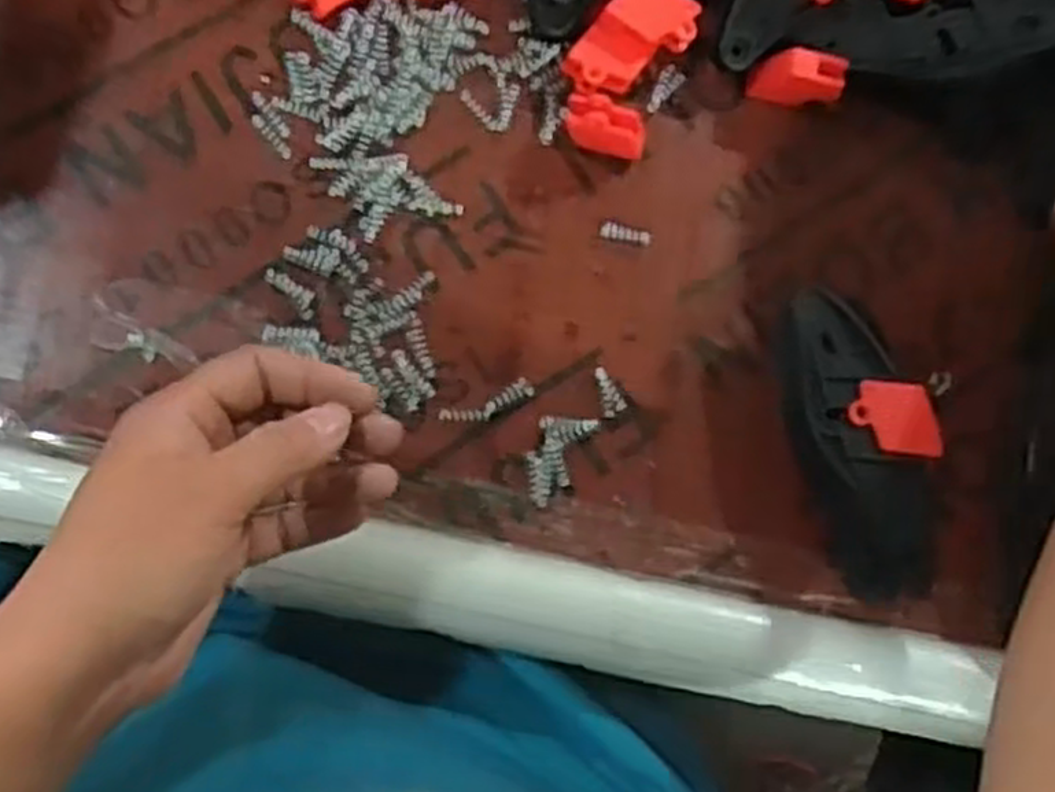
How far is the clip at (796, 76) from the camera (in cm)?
47.5
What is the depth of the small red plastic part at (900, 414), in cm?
44.7
